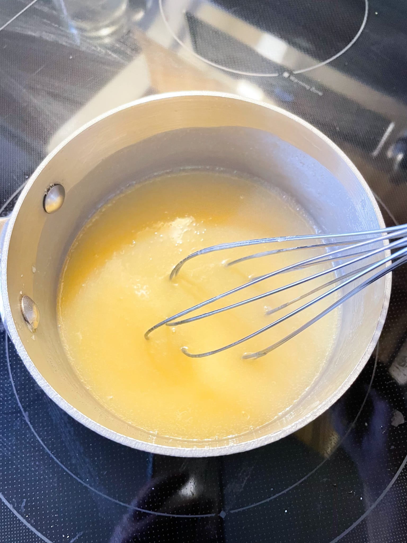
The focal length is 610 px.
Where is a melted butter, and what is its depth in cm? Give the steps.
Pixel: (146, 297)
Opposite edges: (133, 187), (244, 430)
Apparent size = √((244 − 133)² + (430 − 187)²) = 267 px
True size ≈ 14.0 cm
Distance from the camera = focal length × true size ÷ apparent size = 610 × 14.0 ÷ 267 = 32.0 cm
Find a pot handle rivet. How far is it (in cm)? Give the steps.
Pixel: (30, 312)
Opposite edges: (24, 295), (35, 331)
Apparent size = √((35 − 24)² + (331 − 295)²) = 38 px
True size ≈ 1.7 cm
Distance from the camera = focal length × true size ÷ apparent size = 610 × 1.7 ÷ 38 = 27.3 cm
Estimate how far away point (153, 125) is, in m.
0.31
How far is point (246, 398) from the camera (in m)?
0.30
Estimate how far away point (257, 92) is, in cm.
34.7
